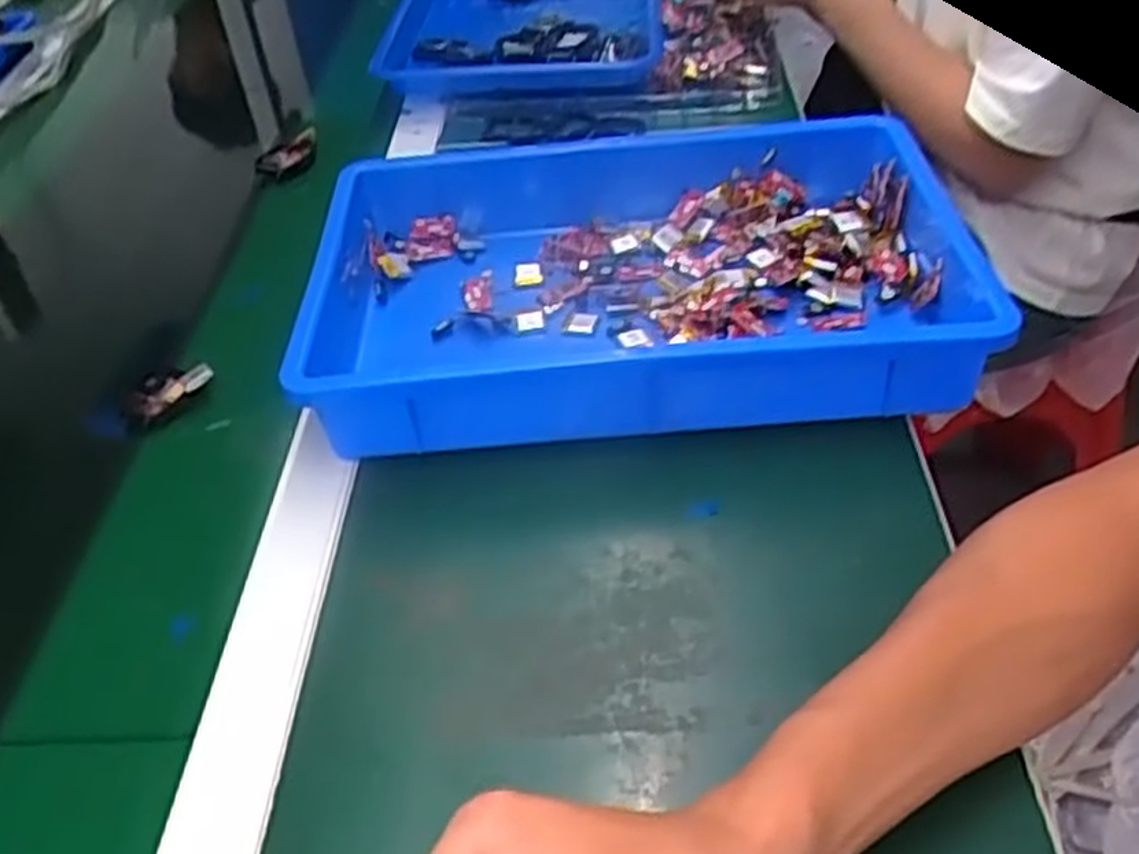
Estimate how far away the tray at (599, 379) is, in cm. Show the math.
Endpoints: (280, 370), (1019, 312)
Physical size ≈ 44.8 cm
Size in pixels = √((1019 − 280)² + (370 − 312)²) = 741 px
Focal length ≈ 1040 px
Distance = focal length × physical size / size in pixels = 1040 × 44.8 / 741 = 62.9 cm
